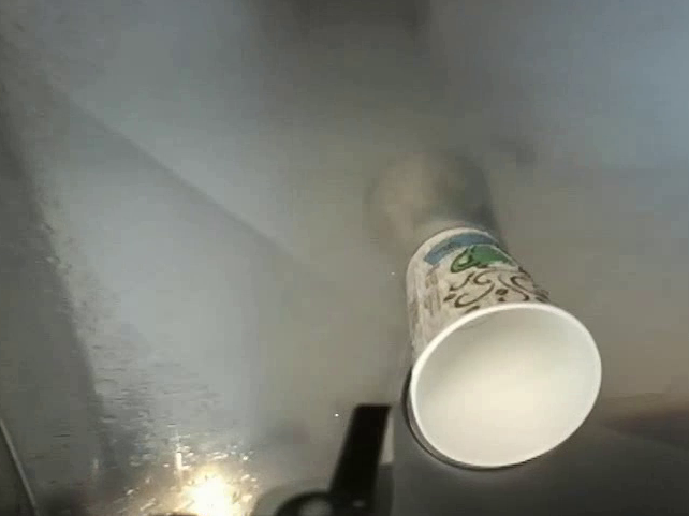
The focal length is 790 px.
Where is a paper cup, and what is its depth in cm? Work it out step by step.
Pixel: (502, 391)
Opposite edges: (503, 249), (503, 466)
Span in the image = 466 - 249 = 217 px
Actual span ≈ 10.7 cm
Distance from the camera = focal length * actual span / span in the image = 790 * 10.7 / 217 = 39.0 cm
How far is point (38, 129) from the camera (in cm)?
36.6
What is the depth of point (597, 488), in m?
0.551
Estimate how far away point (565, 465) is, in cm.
53.4
